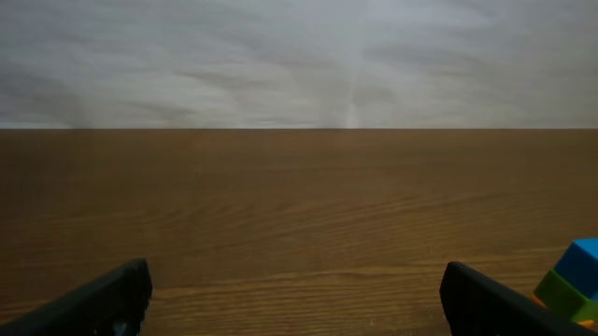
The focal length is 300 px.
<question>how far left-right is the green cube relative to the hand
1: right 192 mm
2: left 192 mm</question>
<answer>1: right 192 mm</answer>
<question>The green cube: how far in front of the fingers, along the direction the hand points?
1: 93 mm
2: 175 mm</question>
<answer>1: 93 mm</answer>
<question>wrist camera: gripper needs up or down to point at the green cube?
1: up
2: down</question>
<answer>2: down</answer>
